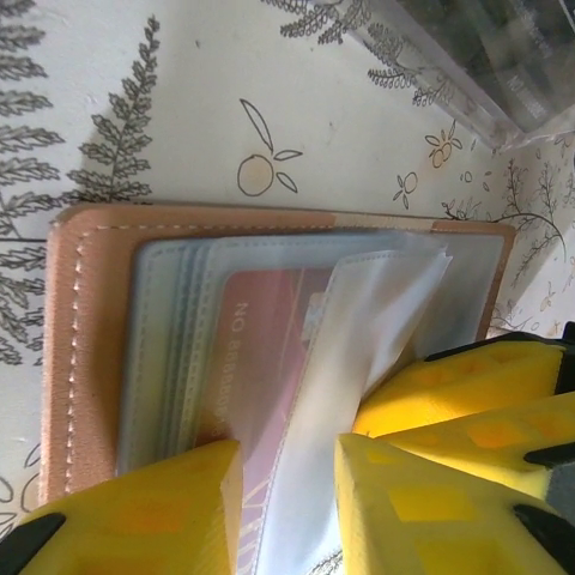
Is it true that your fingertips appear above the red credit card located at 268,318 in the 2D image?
No.
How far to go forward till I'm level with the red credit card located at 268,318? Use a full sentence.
The axial distance from the jaws to the red credit card located at 268,318 is 0.8 cm.
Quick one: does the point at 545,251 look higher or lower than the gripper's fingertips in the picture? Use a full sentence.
The point at 545,251 is higher in the picture.
